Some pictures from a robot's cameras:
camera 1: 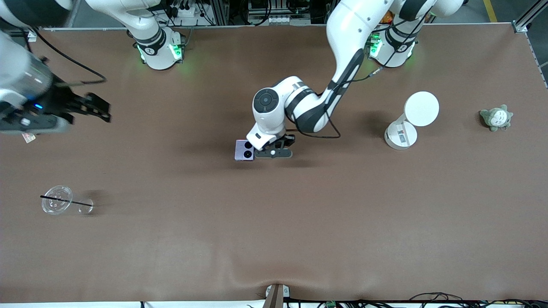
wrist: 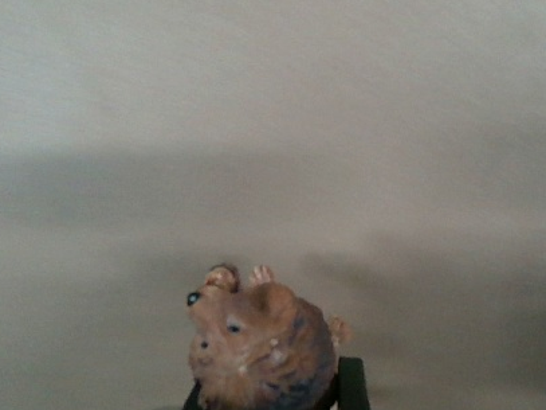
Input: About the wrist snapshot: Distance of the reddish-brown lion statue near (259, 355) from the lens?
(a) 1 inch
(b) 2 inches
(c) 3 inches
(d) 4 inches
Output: (d)
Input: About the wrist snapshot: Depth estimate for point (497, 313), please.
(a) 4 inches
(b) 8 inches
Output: (b)
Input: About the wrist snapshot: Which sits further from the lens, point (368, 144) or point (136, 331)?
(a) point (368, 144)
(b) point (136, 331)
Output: (b)
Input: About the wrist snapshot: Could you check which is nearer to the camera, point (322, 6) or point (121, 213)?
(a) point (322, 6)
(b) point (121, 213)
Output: (a)
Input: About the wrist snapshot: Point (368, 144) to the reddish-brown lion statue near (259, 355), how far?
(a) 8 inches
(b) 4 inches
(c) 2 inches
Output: (b)
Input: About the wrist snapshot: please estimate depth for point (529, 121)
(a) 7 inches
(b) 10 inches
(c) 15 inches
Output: (a)
